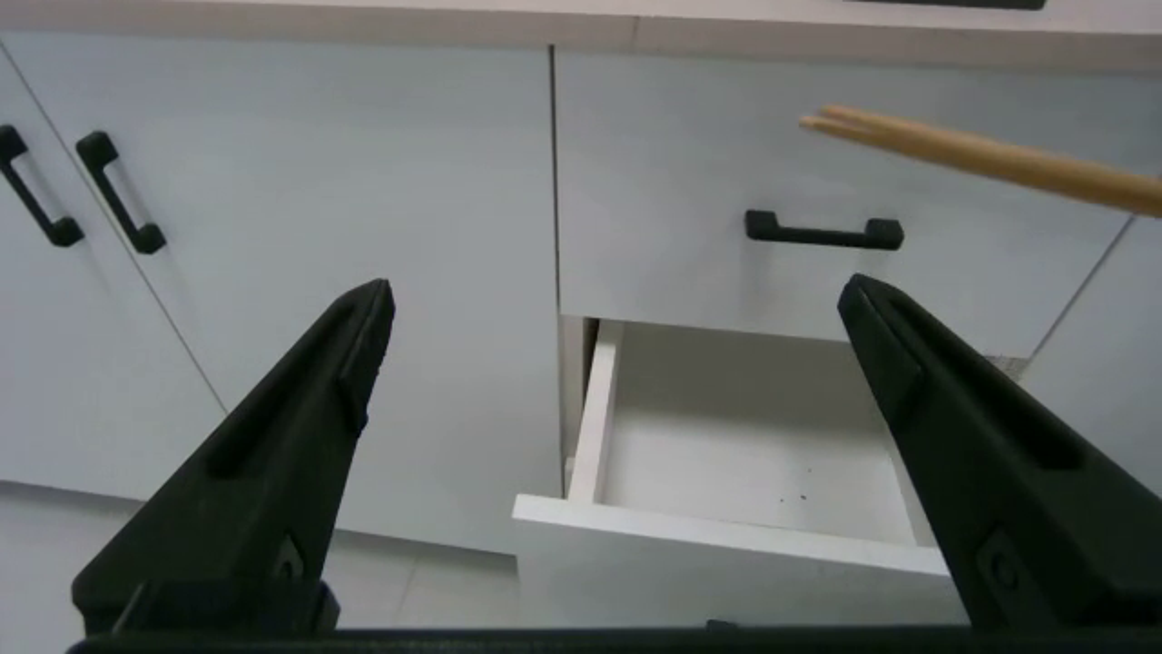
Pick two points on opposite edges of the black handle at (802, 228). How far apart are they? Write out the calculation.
Actual size: about 10.5 cm
Edge pixels: (744, 225), (903, 235)
Apparent size = sqrt((903 - 744)^2 + (235 - 225)^2) = 159 px
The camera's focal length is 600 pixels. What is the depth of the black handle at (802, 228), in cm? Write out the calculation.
Distance = focal length * actual size / apparent size = 600 * 10.5 / 159 = 39.6 cm
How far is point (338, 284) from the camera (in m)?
0.511
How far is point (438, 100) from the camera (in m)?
0.391
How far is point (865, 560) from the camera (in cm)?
35.3
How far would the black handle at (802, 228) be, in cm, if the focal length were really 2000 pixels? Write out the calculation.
Distance = focal length * actual size / apparent size = 2000 * 10.5 / 159 = 132.1 cm
